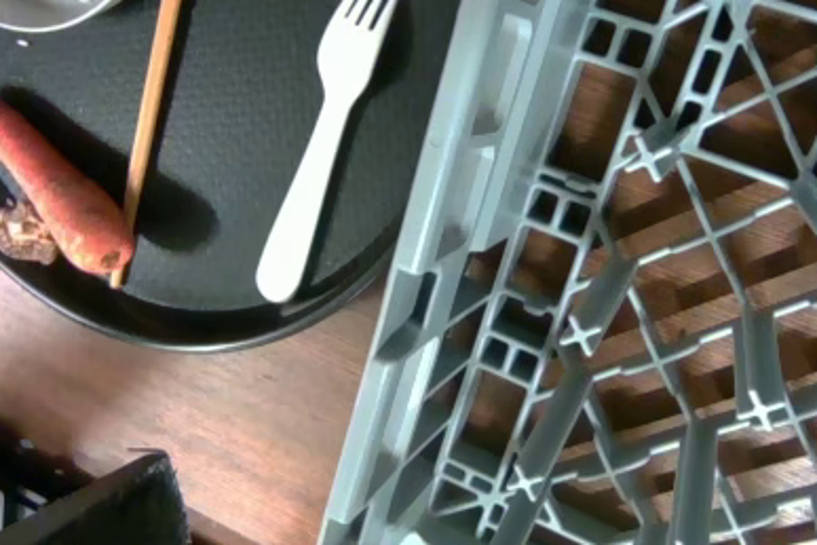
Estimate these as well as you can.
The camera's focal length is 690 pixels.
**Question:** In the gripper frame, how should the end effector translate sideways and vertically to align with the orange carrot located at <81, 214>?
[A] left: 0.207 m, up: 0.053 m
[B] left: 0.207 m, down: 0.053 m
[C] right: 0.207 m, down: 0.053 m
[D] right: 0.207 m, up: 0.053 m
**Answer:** B

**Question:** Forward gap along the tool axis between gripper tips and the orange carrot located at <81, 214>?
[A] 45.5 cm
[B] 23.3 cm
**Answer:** B

